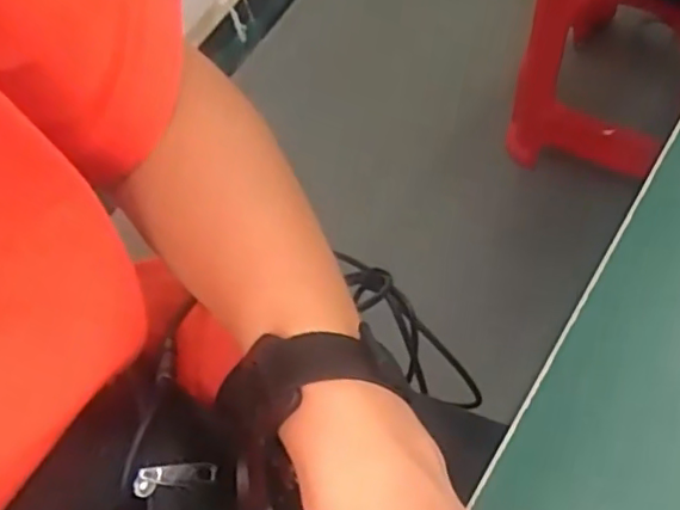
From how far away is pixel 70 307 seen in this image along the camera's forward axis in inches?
12.69

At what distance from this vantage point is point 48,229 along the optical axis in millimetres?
312

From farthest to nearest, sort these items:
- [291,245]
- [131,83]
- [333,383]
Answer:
[131,83] → [291,245] → [333,383]

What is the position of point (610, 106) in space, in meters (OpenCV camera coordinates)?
(0.419, -0.228, 1.099)

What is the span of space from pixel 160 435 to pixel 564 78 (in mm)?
1010

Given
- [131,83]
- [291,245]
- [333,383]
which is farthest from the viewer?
[131,83]

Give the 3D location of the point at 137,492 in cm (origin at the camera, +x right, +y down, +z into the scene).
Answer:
(-9.8, 12.0, 37.5)

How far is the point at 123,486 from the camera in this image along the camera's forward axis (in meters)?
0.375

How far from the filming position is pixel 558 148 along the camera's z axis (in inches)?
43.07

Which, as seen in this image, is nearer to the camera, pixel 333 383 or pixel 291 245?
pixel 333 383

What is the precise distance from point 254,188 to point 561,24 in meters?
0.756

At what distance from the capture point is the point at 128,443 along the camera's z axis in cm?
38.2

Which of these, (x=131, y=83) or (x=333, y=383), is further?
(x=131, y=83)

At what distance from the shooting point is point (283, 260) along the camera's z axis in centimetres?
29.8

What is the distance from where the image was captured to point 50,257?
31.5 centimetres

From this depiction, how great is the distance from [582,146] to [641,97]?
0.112 meters

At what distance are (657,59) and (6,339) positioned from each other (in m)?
0.988

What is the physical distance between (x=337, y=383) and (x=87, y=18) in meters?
0.175

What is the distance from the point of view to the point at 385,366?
0.261m

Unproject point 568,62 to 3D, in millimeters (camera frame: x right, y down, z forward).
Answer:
(382, -315, 1201)

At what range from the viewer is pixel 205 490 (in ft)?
1.245

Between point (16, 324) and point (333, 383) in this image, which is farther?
point (16, 324)

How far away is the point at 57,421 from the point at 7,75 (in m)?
0.134
